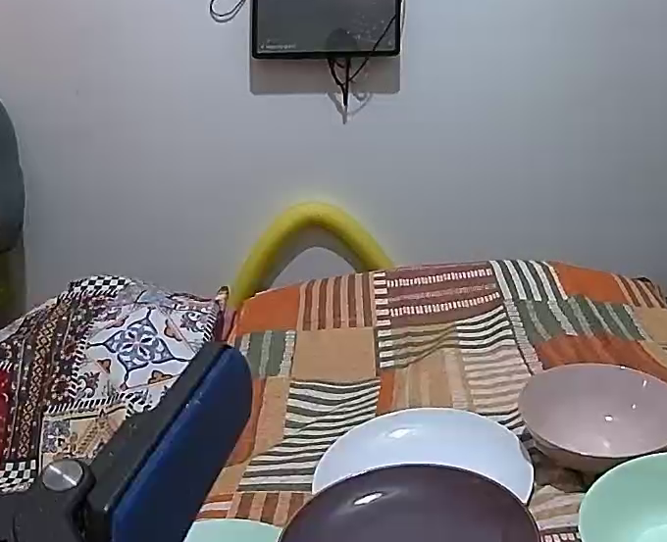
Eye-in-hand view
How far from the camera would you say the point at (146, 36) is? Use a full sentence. The point at (146, 36) is at a depth of 1.56 m.
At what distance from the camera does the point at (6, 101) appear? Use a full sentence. The distance from the camera to the point at (6, 101) is 1.59 m.
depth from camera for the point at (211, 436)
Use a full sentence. The camera depth at the point at (211, 436) is 0.11 m.
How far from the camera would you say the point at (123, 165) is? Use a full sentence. From the lens, the point at (123, 165) is about 1.67 m away.
